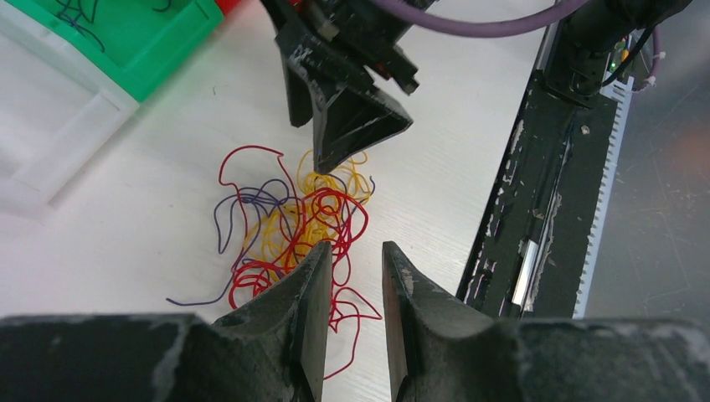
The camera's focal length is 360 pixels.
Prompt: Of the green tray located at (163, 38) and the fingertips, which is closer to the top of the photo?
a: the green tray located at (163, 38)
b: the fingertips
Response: a

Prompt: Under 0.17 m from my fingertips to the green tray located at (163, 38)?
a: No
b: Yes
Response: a

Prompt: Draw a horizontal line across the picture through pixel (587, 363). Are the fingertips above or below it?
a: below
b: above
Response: b

